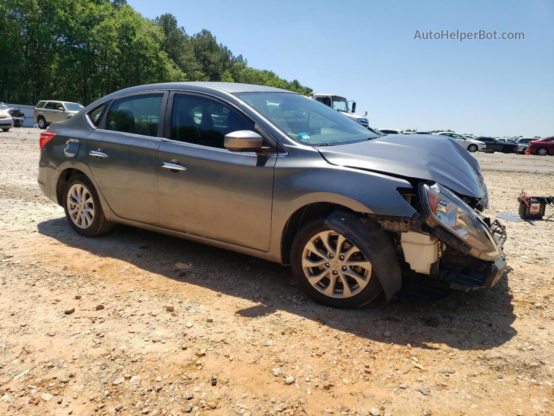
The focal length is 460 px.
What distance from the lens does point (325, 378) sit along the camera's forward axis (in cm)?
264

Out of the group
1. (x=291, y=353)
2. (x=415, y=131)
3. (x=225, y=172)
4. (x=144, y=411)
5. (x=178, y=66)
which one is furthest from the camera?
(x=178, y=66)

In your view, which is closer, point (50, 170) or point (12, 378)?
point (12, 378)

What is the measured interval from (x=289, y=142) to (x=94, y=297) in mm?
2020

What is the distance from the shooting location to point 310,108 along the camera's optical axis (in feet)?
14.9

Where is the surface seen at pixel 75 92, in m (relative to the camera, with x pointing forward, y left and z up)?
(49.72, 21.89, 12.46)

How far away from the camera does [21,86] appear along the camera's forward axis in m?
41.5

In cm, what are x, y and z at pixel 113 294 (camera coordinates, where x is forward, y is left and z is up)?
(377, 134, -71)

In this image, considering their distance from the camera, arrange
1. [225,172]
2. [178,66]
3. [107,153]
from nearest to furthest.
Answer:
[225,172]
[107,153]
[178,66]

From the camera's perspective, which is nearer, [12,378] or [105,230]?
[12,378]

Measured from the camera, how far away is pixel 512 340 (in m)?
3.10

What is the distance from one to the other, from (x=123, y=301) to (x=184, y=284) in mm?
560

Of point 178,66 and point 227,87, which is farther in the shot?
point 178,66

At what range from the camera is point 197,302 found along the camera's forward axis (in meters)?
3.66

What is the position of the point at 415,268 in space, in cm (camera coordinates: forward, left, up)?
(323, -97, -42)

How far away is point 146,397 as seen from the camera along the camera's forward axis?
2463 mm

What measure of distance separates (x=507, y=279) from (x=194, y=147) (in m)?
3.10

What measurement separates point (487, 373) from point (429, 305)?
37.3 inches

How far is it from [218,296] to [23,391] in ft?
5.19

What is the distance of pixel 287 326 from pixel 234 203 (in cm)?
114

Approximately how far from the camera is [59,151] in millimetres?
5227

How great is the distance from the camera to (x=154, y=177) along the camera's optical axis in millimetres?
4359

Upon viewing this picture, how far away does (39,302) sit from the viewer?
3.61 m
